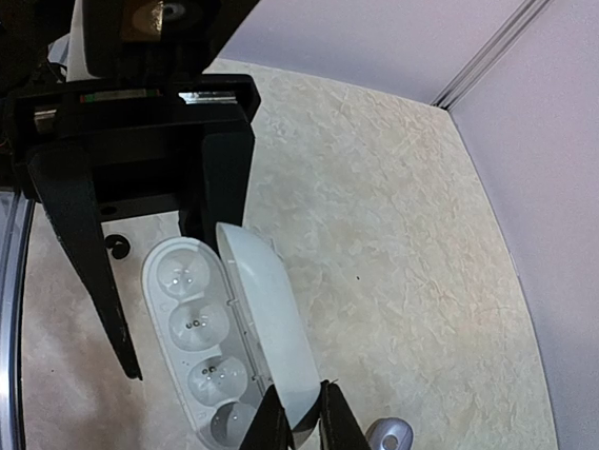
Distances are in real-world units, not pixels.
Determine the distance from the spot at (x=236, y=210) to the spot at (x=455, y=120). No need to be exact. 733 millimeters.
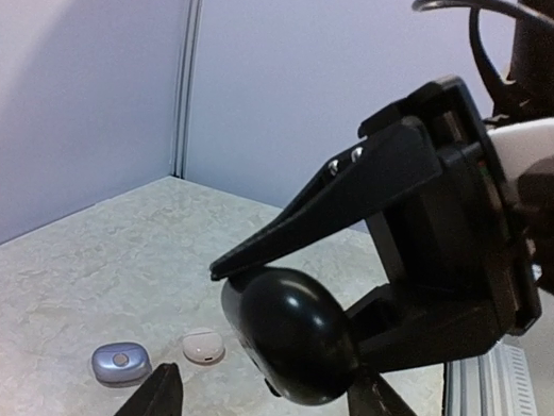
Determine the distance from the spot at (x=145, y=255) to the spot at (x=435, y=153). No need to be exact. 545 millimeters.
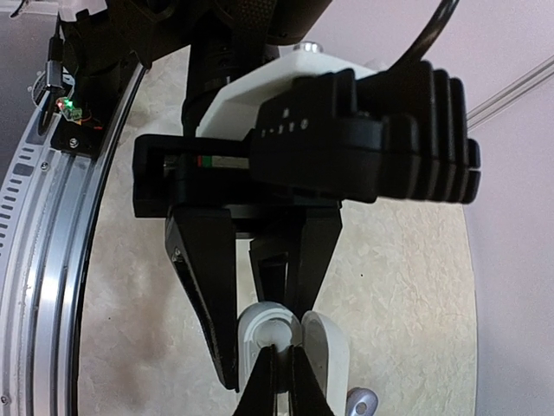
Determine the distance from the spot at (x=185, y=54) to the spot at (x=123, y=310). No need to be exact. 391 millimeters.
